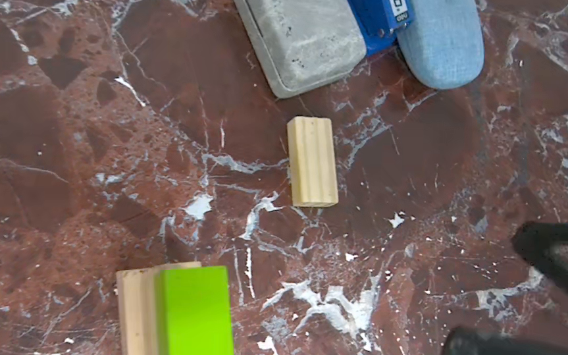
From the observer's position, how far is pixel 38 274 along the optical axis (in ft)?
0.816

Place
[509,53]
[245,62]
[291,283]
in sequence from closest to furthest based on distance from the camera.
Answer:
1. [291,283]
2. [245,62]
3. [509,53]

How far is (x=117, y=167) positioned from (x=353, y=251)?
0.184 metres

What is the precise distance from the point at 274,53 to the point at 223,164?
82mm

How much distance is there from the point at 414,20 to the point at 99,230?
0.922ft

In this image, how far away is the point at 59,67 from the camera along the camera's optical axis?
0.287 m

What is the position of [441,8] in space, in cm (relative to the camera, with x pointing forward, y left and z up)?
(39.2, -11.1, 11.7)

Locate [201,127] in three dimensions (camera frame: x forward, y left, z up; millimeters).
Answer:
(323, 61, 34)

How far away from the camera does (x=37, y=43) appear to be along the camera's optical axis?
0.284 meters

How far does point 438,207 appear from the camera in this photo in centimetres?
39.6

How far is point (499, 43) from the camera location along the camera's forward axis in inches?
18.39

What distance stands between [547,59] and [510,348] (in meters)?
0.388

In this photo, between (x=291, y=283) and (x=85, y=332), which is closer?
(x=85, y=332)

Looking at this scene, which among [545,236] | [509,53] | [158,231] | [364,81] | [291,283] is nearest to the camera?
[545,236]

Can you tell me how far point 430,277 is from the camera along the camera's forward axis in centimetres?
37.6

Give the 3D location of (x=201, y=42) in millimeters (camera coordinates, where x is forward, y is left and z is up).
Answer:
(339, 64, 95)

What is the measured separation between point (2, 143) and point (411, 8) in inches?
12.35

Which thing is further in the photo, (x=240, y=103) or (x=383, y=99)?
(x=383, y=99)

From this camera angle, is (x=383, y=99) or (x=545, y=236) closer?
(x=545, y=236)

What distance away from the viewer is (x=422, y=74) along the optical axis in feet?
1.281

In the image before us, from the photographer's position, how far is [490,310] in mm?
393

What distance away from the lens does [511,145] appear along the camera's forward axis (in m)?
0.444

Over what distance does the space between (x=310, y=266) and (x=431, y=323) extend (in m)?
0.104
